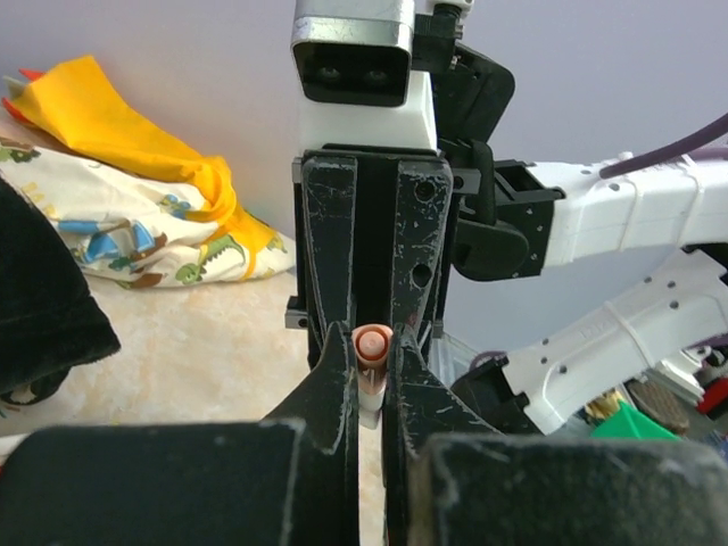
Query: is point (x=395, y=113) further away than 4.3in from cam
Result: Yes.
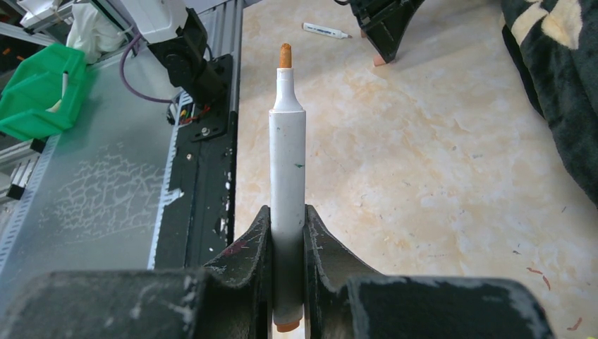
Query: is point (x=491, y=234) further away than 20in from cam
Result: No.
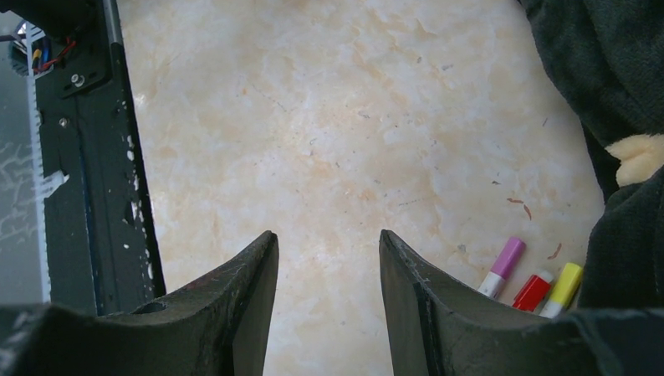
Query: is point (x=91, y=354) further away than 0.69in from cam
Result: Yes.
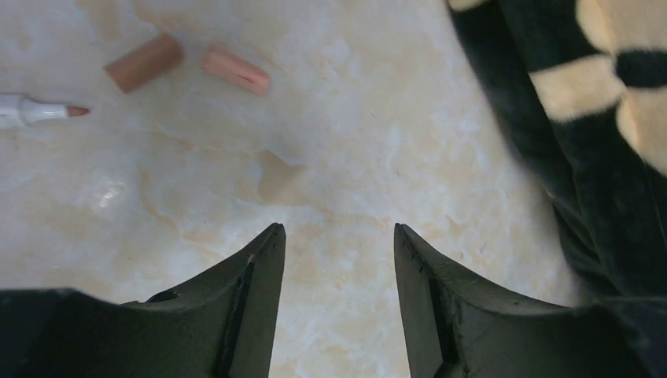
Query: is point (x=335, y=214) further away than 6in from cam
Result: Yes.
